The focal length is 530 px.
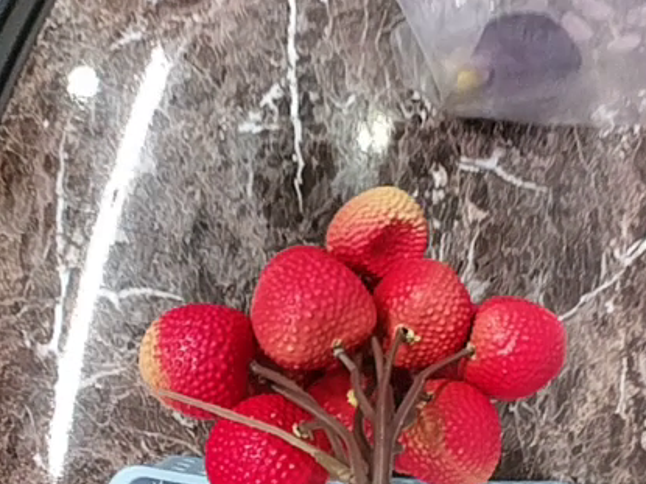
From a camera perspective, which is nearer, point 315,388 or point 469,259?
point 315,388

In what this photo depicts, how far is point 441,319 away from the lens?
0.540 feet

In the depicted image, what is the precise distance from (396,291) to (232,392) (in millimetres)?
61

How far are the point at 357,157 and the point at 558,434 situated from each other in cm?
24.0

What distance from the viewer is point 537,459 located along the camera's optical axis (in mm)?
327

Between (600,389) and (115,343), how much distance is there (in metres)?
0.34

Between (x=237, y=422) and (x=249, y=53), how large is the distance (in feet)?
0.97

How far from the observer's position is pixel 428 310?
0.540 ft

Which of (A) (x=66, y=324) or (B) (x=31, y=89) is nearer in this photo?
(A) (x=66, y=324)

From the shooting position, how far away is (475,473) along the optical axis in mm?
156

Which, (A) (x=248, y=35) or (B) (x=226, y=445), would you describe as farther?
(A) (x=248, y=35)

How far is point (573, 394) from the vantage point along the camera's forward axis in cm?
33.8

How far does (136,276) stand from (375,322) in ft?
0.72

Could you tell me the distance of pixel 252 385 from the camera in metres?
0.16

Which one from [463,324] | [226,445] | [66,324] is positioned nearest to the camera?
[226,445]

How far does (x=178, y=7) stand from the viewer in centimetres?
37.8

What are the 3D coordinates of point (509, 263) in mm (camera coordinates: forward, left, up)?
(354, -129, -15)

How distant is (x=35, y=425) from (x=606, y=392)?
0.40m

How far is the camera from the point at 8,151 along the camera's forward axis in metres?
0.35

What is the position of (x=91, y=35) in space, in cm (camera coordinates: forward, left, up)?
(36.9, 18.2, 16.0)

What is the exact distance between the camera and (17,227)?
13.21 inches

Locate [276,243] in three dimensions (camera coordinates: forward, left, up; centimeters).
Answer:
(34.6, 3.0, -0.1)

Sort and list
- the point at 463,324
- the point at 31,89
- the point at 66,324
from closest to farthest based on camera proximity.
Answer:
the point at 463,324 → the point at 66,324 → the point at 31,89
